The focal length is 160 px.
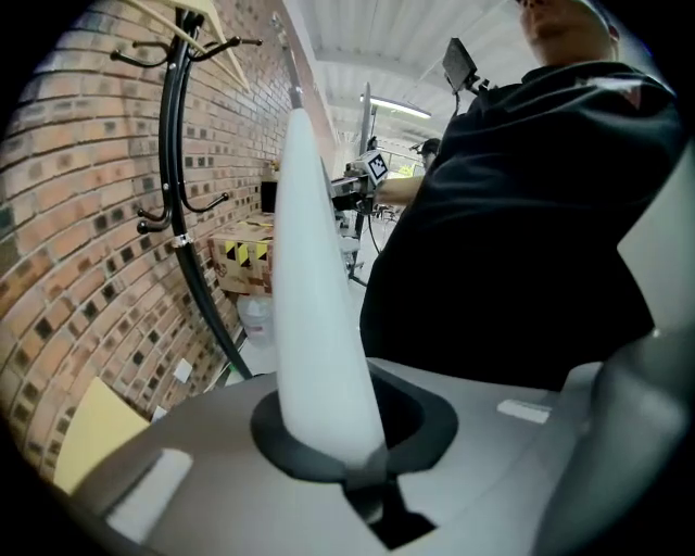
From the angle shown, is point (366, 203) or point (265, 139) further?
point (265, 139)

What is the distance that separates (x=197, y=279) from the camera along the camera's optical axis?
32.6cm

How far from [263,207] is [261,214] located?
0.09 meters

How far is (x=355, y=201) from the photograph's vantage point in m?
0.41

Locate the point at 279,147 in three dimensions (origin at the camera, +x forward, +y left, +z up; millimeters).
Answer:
(1180, 610, 1173)

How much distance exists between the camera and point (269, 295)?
0.80m

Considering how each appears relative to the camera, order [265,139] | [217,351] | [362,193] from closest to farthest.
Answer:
[362,193], [217,351], [265,139]

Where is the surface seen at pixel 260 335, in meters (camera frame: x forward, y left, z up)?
(0.991, 0.587, -0.388)

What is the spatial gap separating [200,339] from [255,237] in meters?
0.59

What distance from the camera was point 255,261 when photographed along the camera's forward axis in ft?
2.28

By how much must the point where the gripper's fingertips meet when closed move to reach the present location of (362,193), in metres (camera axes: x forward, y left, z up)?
(0.282, -0.029, 0.268)

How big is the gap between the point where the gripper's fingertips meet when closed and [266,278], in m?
0.75

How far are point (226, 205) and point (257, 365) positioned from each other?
3.356 ft

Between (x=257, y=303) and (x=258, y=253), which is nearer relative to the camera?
(x=258, y=253)

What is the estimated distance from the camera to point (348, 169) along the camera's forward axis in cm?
38.9

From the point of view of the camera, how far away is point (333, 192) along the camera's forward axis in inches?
14.16

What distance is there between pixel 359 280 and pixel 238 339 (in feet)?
4.42

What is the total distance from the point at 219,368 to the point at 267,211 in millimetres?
1151

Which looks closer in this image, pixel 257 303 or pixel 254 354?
pixel 257 303

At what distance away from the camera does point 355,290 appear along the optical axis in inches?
71.59

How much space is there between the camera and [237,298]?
38.12 inches

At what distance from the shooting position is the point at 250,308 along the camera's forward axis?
0.86 meters

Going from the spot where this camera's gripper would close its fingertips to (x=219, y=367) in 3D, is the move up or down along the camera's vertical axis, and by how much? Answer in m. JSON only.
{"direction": "down", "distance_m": 0.498}

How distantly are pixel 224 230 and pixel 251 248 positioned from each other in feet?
0.88

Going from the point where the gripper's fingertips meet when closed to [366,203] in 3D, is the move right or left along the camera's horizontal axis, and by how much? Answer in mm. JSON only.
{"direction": "right", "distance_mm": 42}

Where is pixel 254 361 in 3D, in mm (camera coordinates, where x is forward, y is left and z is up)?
(979, 646, -584)

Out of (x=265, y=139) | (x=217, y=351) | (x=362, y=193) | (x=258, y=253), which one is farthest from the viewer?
(x=265, y=139)
